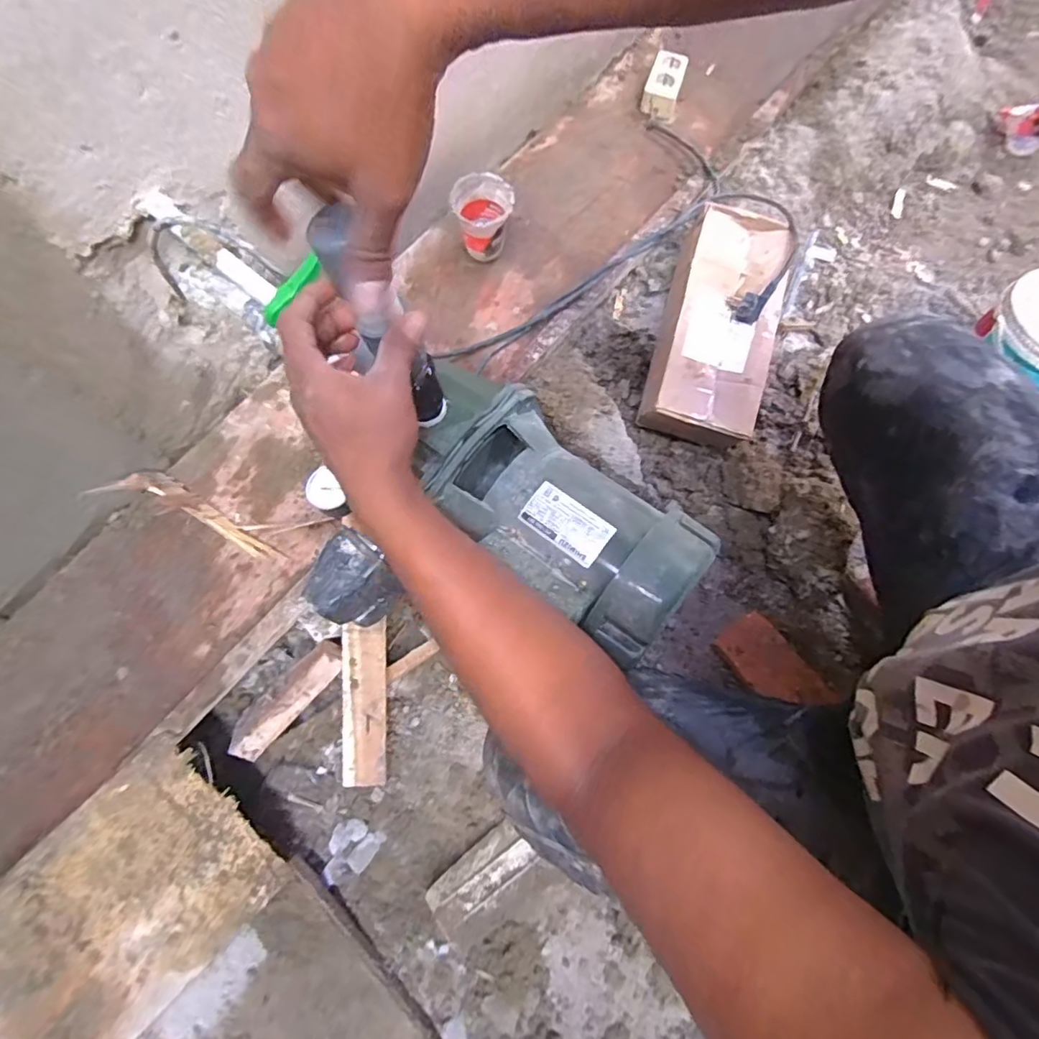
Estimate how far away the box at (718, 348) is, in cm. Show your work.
Endpoints: (749, 211), (691, 441)
Actual size: about 35.4 cm
Apparent size = sqrt((749 - 691)^2 + (441 - 211)^2) = 237 px
Focal length: about 540 px
Distance from the camera = focal length * actual size / apparent size = 540 * 35.4 / 237 = 80.7 cm
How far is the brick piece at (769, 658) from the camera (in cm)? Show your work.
Endpoints: (742, 615), (826, 704)
Actual size: about 17.2 cm
Apparent size = sqrt((826 - 742)^2 + (704 - 615)^2) = 122 px
Distance from the camera = focal length * actual size / apparent size = 540 * 17.2 / 122 = 76.1 cm
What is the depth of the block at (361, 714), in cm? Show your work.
Endpoints: (363, 627), (365, 788)
Actual size: about 21.4 cm
Apparent size = sqrt((365 - 363)^2 + (788 - 627)^2) = 161 px
Distance from the camera = focal length * actual size / apparent size = 540 * 21.4 / 161 = 71.8 cm
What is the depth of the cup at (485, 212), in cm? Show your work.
Endpoints: (481, 172), (481, 262)
Actual size: about 13.9 cm
Apparent size = 262 - 172 = 90 px
Distance from the camera = focal length * actual size / apparent size = 540 * 13.9 / 90 = 83.4 cm
